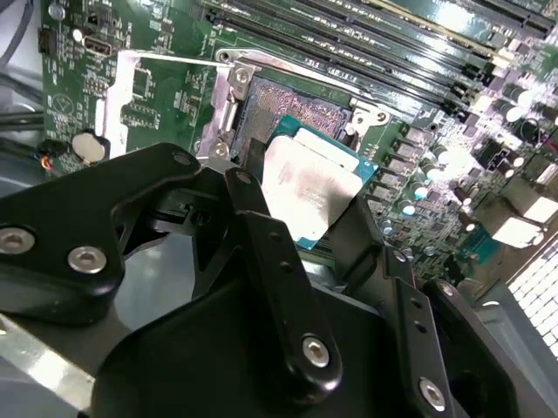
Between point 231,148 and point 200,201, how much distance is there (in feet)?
0.36

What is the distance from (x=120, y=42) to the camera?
184 millimetres

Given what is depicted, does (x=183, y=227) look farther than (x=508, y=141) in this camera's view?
No

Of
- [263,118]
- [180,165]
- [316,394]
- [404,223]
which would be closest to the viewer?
[316,394]

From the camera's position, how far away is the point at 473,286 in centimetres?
23.8

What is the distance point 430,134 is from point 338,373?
17.8cm

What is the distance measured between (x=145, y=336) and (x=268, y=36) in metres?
0.16

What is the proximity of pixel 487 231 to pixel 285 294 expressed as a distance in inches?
7.68

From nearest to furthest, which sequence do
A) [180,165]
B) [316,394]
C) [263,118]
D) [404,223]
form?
1. [316,394]
2. [180,165]
3. [263,118]
4. [404,223]

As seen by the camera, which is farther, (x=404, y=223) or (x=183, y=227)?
(x=404, y=223)

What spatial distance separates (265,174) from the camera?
0.15 metres

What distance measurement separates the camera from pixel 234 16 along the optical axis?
17.3 centimetres

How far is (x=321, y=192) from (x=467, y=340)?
0.258 ft

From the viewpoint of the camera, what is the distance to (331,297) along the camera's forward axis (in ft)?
0.30

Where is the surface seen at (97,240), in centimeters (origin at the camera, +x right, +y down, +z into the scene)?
(-3.6, 0.7, 6.8)

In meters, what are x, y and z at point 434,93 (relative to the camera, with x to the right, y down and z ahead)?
(0.087, -0.063, 0.190)

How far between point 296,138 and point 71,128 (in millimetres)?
156

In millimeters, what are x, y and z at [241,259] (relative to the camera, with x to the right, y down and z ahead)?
(-9, 14, 89)

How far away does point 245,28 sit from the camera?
17.6 centimetres

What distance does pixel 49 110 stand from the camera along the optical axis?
20.7cm

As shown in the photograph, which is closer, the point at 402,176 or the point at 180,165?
the point at 180,165

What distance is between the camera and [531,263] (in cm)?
21.0

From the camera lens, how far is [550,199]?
7.70 inches
